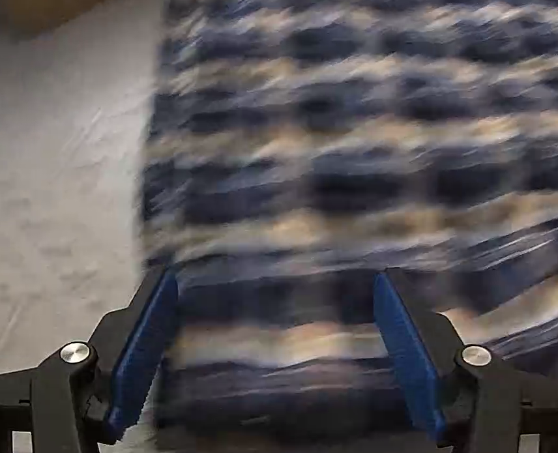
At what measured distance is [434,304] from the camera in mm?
128

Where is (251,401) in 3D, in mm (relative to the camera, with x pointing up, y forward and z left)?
(-51, 109, 8)

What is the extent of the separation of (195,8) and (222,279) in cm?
16.6

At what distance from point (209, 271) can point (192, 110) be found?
0.255 ft

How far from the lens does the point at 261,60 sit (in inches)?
7.27

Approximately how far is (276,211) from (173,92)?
0.271 feet

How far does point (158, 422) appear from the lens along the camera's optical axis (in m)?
0.11

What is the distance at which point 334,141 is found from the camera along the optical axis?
16.0 centimetres

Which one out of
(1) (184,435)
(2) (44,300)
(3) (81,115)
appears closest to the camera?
(1) (184,435)

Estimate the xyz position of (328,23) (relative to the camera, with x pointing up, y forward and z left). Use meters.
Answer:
(0.111, 0.199, -0.028)

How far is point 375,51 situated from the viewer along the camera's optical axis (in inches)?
7.41

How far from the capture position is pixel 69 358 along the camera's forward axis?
74 mm

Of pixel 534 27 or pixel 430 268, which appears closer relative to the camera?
pixel 430 268

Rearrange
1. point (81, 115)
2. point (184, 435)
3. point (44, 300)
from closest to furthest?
point (184, 435) < point (44, 300) < point (81, 115)

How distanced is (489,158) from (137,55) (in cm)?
18.7

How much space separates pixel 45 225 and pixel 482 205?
6.98 inches

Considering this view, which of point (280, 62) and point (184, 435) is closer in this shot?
point (184, 435)

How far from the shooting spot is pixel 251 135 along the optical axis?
0.532 ft

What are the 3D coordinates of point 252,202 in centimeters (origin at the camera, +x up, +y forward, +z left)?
(0.9, 14.7, 1.0)

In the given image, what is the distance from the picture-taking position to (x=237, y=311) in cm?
12.7

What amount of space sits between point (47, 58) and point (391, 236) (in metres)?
0.21

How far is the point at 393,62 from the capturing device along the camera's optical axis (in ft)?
0.60

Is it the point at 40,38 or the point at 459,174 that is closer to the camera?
the point at 459,174
